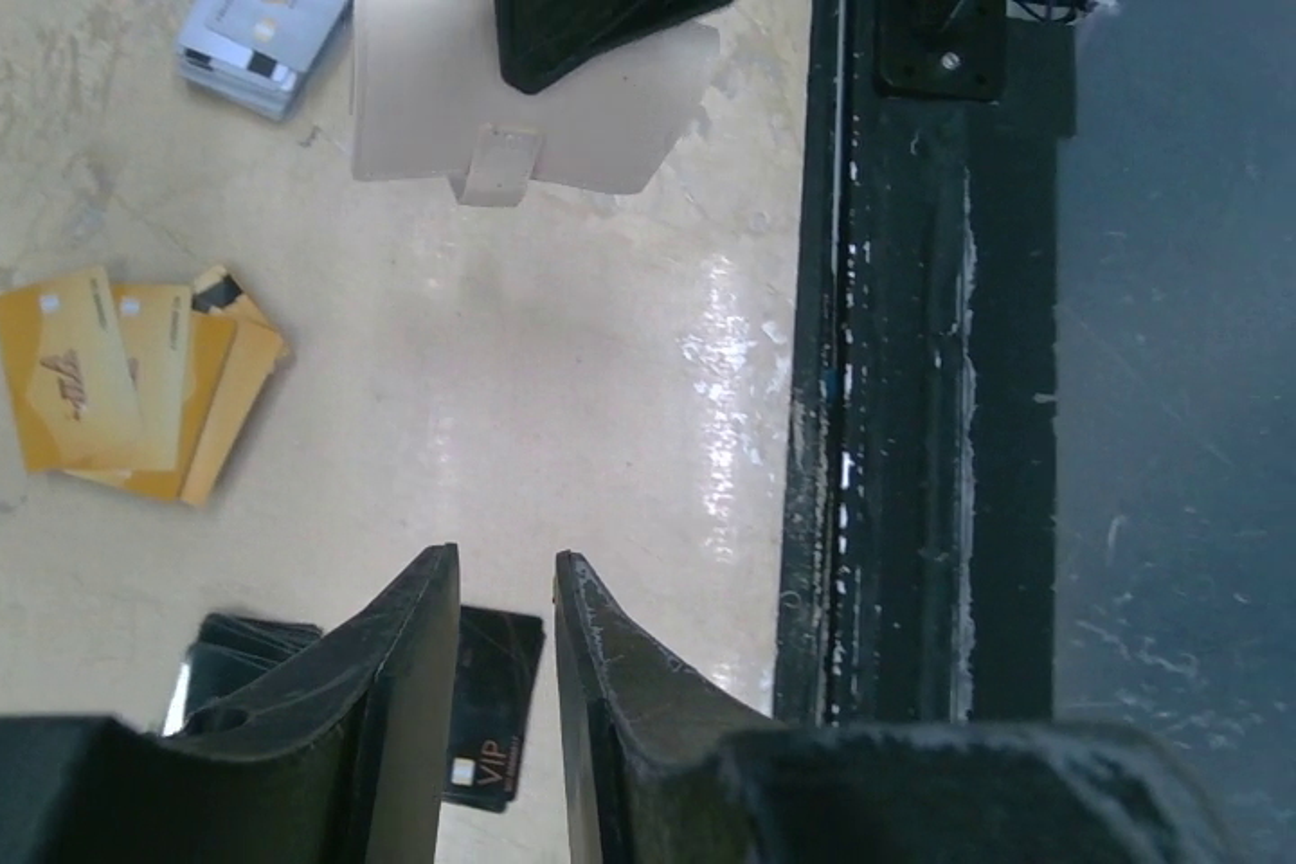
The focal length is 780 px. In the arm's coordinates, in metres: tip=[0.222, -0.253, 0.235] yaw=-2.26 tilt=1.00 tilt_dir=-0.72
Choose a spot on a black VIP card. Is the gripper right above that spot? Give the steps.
Black VIP card: pixel (497, 638)
Going straight down, the gripper lands at: (501, 561)
Gap right in the picture ≈ -0.002 m
Gap up in the picture ≈ -0.035 m
Picture right, in the arm's axes = (cos(yaw), sin(yaw)) = (cos(-2.26), sin(-2.26)) = (-0.636, -0.772)
Picture up, in the arm's axes = (-sin(yaw), cos(yaw)) = (0.772, -0.636)
Move = gap right × picture right + gap up × picture up = -0.002 × (-0.636, -0.772) + (-0.035) × (0.772, -0.636) = (-0.026, 0.024) m
Goal = tip + move = (0.222, -0.253) + (-0.026, 0.024) = (0.196, -0.229) m
Length of the move = √((-0.026)² + 0.024²) = 0.035 m
Lined up (within 0.02 m)? 0.035 ≥ 0.02, so no
